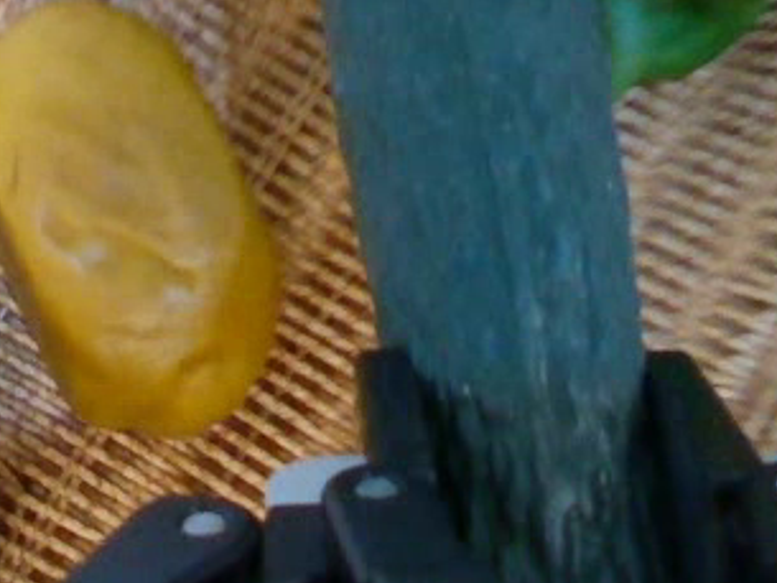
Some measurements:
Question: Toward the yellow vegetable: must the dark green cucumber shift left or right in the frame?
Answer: left

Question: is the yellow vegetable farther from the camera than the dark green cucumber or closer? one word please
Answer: farther

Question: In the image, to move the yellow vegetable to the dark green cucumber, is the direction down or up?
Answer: up

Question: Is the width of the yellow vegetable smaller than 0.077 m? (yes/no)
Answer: yes

